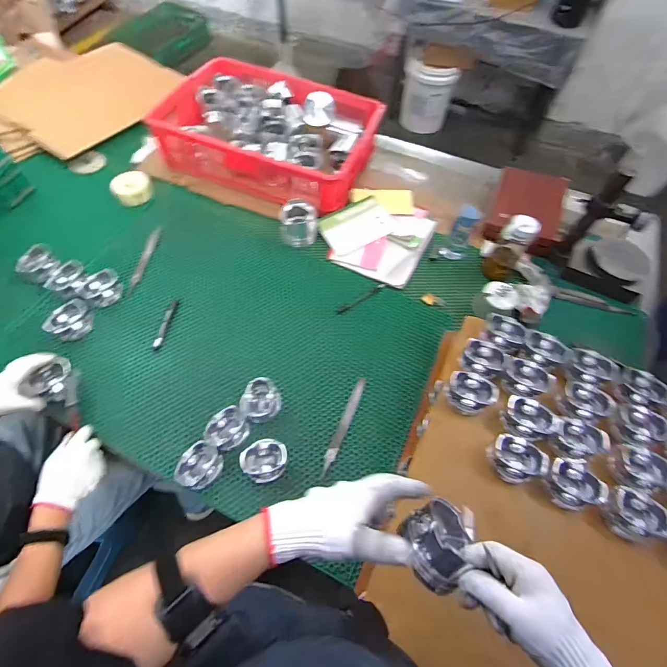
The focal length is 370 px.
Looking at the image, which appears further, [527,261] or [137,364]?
[527,261]

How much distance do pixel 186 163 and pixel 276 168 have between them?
317 mm

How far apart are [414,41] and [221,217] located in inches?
67.36

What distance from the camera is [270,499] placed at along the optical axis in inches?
28.27

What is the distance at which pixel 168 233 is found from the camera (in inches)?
40.76

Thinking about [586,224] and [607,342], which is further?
[607,342]

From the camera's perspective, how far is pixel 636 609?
0.565m

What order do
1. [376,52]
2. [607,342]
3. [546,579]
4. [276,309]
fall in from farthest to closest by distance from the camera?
[376,52], [607,342], [276,309], [546,579]

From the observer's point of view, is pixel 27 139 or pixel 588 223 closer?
pixel 588 223

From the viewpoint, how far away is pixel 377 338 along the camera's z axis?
2.991ft

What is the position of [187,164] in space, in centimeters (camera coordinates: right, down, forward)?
(-44.7, -51.8, 113.7)

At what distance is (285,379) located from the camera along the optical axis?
0.844m

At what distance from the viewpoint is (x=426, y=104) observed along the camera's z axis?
2022 mm

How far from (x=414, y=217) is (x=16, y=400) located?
3.477ft

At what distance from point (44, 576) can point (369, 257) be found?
920 millimetres

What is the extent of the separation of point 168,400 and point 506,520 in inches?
27.23

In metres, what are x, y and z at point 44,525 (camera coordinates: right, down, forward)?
(-0.476, 0.316, 0.610)

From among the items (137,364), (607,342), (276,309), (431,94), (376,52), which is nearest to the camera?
(137,364)

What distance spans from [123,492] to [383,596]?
635mm

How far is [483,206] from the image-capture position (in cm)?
124.8

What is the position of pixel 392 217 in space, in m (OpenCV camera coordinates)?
(0.176, -0.343, 1.100)

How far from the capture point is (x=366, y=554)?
330 mm

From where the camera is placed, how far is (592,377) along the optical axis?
2.330 feet
